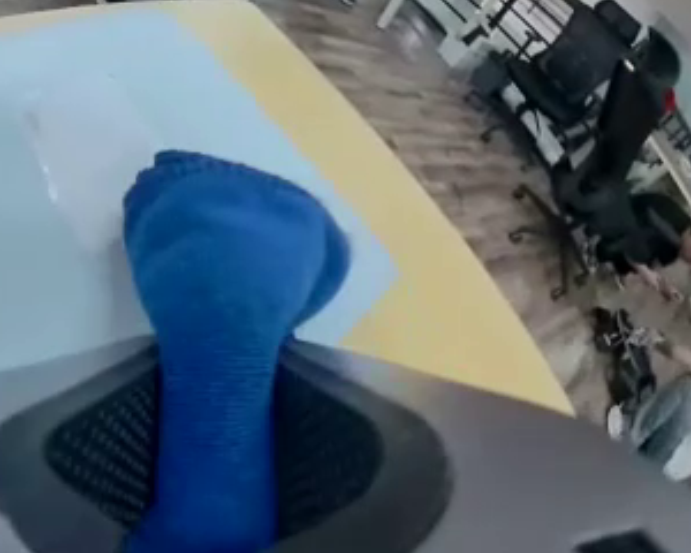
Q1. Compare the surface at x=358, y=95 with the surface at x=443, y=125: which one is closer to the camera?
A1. the surface at x=358, y=95

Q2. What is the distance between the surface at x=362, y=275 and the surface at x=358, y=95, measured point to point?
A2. 1.71 m

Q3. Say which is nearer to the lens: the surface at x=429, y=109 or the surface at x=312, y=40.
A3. the surface at x=312, y=40

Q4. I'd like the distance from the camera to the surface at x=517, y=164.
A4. 2.28 m

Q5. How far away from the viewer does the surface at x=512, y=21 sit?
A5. 2.65 m

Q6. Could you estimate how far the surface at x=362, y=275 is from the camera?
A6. 0.26 m

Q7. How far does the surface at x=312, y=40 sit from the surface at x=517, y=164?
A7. 1.57 m

